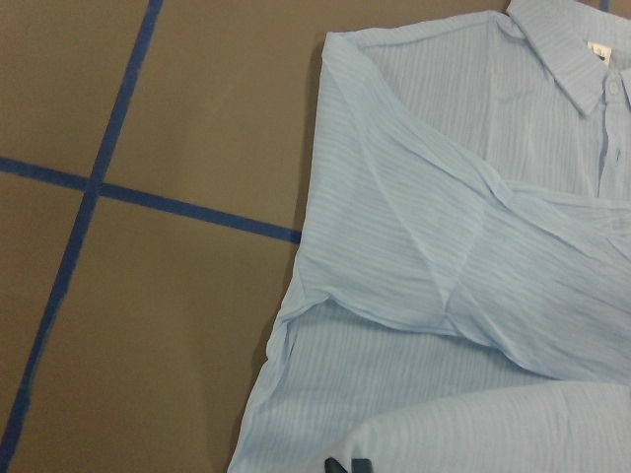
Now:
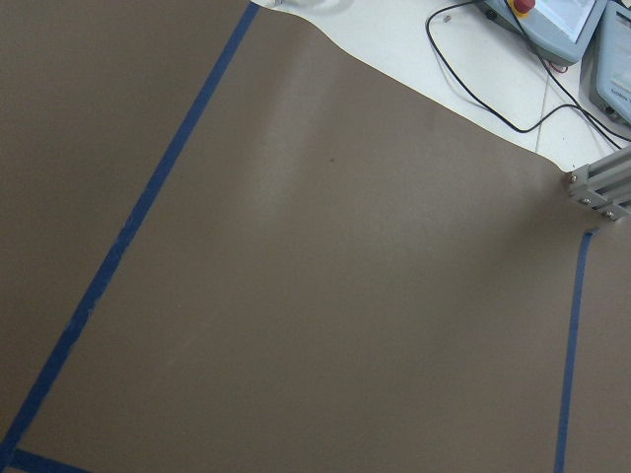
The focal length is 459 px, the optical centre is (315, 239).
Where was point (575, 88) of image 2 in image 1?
out of view
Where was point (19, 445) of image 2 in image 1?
[104, 178]
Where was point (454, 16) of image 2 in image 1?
out of view
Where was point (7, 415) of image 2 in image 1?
[89, 156]
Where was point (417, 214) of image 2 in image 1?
out of view
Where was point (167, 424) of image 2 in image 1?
[221, 157]
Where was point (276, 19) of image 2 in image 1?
out of view
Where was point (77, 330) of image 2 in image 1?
[130, 88]
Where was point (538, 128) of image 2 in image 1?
out of view
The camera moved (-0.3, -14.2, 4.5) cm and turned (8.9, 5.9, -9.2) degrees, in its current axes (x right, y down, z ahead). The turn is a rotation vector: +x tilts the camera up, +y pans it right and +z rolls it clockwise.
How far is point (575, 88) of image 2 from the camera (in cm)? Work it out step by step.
In image 1: out of view, so can't triangulate
Estimated depth ≈ 70.5 cm
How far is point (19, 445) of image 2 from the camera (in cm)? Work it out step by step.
In image 1: (104, 178)
Lens distortion: small
Corrected for the turn = (104, 178) rotated by (-8.9, -5.9, 9.2) degrees = (55, 210)
Disparity in y = 210 - 445 = -235 px
Pixels from centre = 210 - 239 = -29 px
Depth = (focal length * move down - pixels from centre * move ahead) / disparity = (459 * (-14.2) - (-29) * 4.5) / (-235) = (-6517.8 - (-130.5)) / (-235) = -6387.3 / (-235) = 27.2 cm
